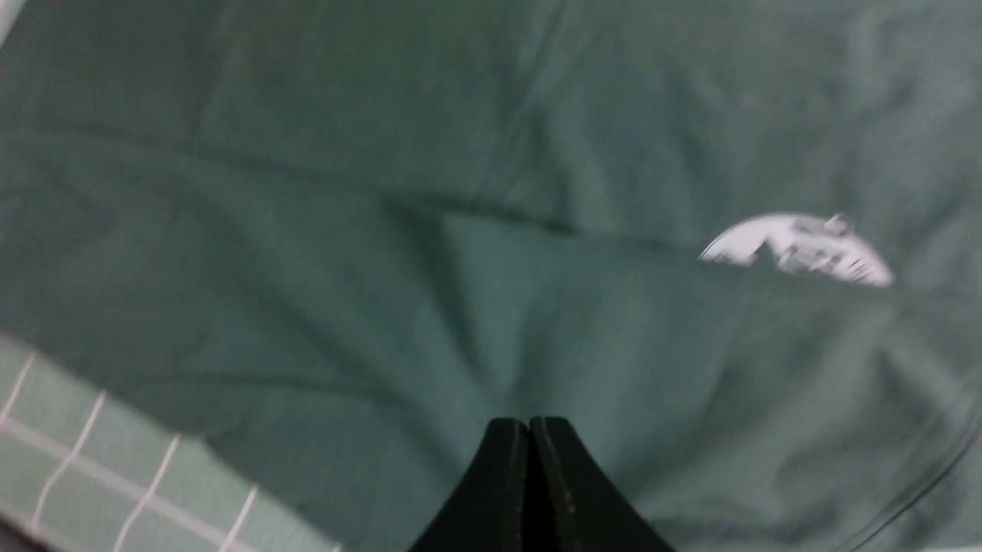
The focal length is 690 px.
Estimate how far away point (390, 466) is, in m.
0.312
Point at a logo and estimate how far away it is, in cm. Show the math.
Pixel: (797, 252)
Edge pixels: (796, 271), (804, 215)
Size in the image = sqrt((804 - 796)**2 + (271 - 215)**2) = 57 px
Physical size ~ 2.5 cm
Depth = focal length * physical size / size in the image = 690 * 2.5 / 57 = 30.3 cm
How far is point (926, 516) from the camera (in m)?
0.266
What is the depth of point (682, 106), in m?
0.324
